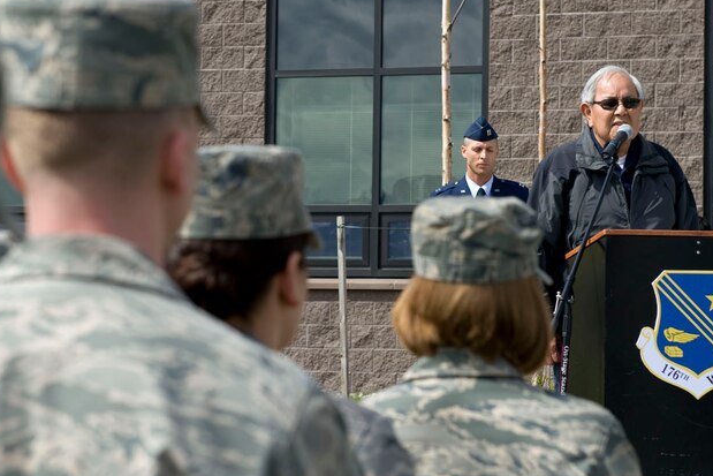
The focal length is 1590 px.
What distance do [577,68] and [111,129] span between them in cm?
1083

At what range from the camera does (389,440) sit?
2.43m

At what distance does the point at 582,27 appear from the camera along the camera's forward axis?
12.4 m

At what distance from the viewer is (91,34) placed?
6.24 ft

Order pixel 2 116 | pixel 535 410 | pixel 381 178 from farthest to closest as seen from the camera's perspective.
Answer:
1. pixel 381 178
2. pixel 535 410
3. pixel 2 116

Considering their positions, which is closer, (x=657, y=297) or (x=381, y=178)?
(x=657, y=297)

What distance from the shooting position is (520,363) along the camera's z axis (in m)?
2.90

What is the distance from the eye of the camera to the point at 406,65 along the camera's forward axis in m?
13.1

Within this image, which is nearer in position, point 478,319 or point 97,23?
point 97,23

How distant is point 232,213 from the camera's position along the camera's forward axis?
7.71 ft

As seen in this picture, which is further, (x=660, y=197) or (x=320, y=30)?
(x=320, y=30)

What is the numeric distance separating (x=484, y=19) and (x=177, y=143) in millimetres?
11287

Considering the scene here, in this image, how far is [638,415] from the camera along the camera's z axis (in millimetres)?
5934

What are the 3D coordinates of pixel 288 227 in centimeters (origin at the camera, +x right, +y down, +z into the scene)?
(-10, -2, 238)

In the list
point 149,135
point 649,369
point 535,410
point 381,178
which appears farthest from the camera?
point 381,178

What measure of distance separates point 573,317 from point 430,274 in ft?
12.1

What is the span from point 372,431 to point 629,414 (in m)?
3.66

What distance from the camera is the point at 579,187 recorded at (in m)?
6.82

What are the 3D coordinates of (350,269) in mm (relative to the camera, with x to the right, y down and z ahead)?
(-48, 257, 13174)

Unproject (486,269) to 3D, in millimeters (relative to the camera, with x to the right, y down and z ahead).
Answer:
(237, 57, 2908)

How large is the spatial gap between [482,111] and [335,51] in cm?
138

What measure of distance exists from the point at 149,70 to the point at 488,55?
11.0m

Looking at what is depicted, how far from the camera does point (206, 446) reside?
5.36ft
